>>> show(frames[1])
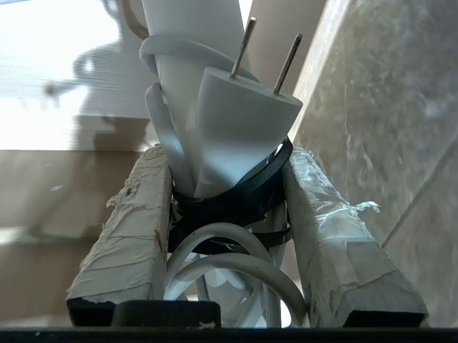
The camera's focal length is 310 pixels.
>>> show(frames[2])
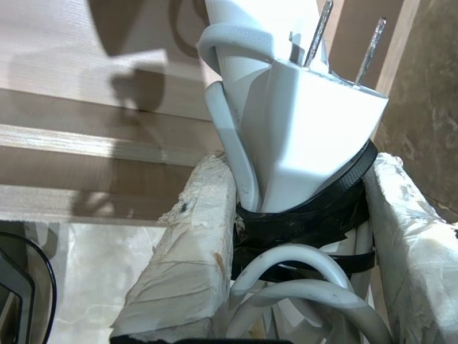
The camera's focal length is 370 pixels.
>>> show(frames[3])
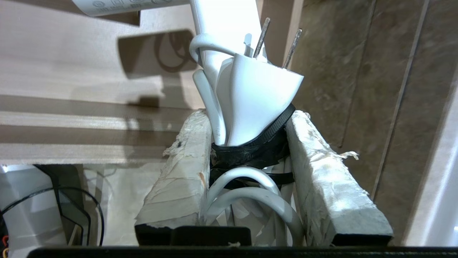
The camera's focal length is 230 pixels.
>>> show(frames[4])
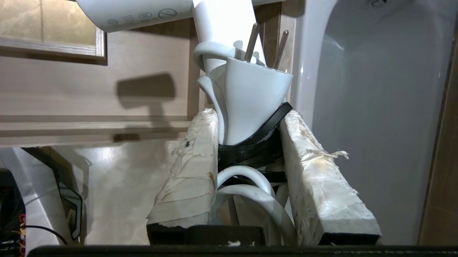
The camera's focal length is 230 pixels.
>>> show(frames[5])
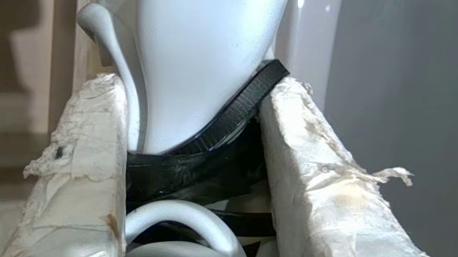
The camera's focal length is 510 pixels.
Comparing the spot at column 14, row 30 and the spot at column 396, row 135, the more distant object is the spot at column 396, row 135.
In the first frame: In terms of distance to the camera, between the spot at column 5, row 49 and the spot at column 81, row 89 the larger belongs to the spot at column 81, row 89.
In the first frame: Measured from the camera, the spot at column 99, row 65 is 0.275 m away.
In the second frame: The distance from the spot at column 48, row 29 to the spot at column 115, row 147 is 0.131 m.
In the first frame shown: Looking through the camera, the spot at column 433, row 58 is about 0.256 m away.
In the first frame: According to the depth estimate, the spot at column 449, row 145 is 0.248 m from the camera.
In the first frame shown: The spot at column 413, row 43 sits 0.271 m from the camera.
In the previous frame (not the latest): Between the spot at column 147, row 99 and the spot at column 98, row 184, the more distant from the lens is the spot at column 98, row 184.
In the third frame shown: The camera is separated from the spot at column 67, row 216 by 0.494 m.
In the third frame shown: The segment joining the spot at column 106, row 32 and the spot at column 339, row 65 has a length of 0.421 m.
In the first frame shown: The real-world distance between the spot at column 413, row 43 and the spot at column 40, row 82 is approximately 0.329 m.
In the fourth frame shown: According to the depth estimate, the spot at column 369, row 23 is 0.791 m from the camera.
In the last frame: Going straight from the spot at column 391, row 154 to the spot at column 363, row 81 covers 0.156 m.
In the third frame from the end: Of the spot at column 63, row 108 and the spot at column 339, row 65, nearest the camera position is the spot at column 63, row 108.
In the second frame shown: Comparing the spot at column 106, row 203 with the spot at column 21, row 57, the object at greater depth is the spot at column 21, row 57.
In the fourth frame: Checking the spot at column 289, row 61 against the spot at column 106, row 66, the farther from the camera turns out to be the spot at column 106, row 66.
